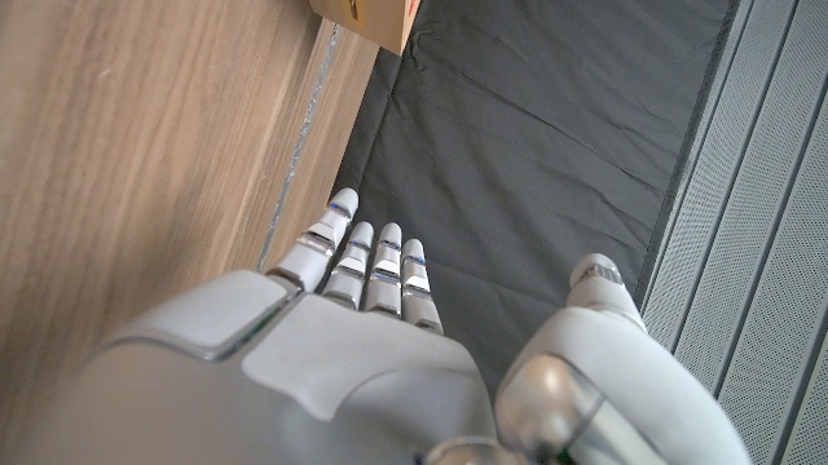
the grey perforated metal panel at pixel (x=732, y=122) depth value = 1.378 m
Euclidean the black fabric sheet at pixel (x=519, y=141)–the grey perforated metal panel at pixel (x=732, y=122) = 1.479 m
